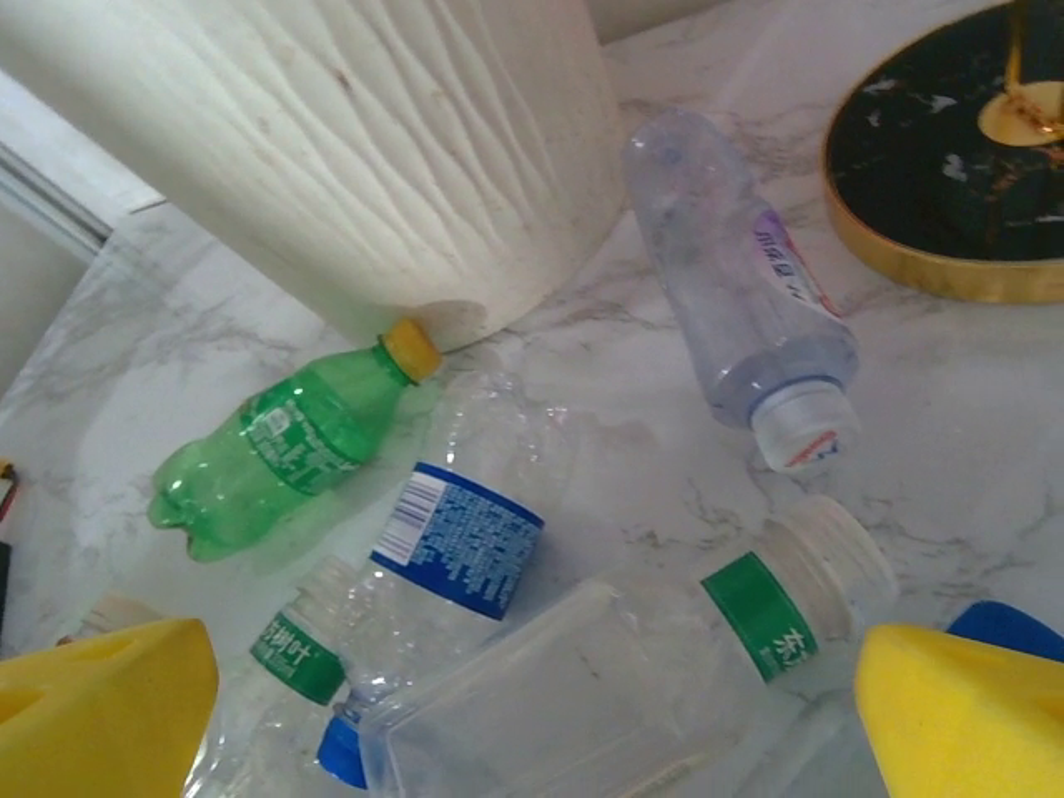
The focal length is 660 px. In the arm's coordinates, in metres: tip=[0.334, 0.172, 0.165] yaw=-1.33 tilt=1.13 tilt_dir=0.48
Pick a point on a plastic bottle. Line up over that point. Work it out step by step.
Plastic bottle: pixel (434, 591)
Where the gripper would land: (750, 781)
Error right in the picture ≈ -0.087 m
Error up in the picture ≈ 0.056 m
Picture right, in the arm's axes = (cos(yaw), sin(yaw)) = (cos(-1.33), sin(-1.33)) = (0.238, -0.971)
Picture up, in the arm's axes = (-sin(yaw), cos(yaw)) = (0.971, 0.238)
Move = error right × picture right + error up × picture up = -0.087 × (0.238, -0.971) + 0.056 × (0.971, 0.238) = (0.034, 0.098) m
Goal = tip + move = (0.334, 0.172) + (0.034, 0.098) = (0.368, 0.270) m
Distance to move = √(0.034² + 0.098²) = 0.104 m
Lined up already (within 0.02 m)? 0.104 ≥ 0.02, so no
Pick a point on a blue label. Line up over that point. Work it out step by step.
Blue label: pixel (456, 539)
Where the gripper would land: (750, 781)
Error right in the picture ≈ -0.078 m
Error up in the picture ≈ 0.073 m
Picture right, in the arm's axes = (cos(yaw), sin(yaw)) = (cos(-1.33), sin(-1.33)) = (0.238, -0.971)
Picture up, in the arm's axes = (-sin(yaw), cos(yaw)) = (0.971, 0.238)
Move = error right × picture right + error up × picture up = -0.078 × (0.238, -0.971) + 0.073 × (0.971, 0.238) = (0.052, 0.093) m
Goal = tip + move = (0.334, 0.172) + (0.052, 0.093) = (0.386, 0.265) m
Distance to move = √(0.052² + 0.093²) = 0.107 m
Lined up already (within 0.02 m)? 0.107 ≥ 0.02, so no
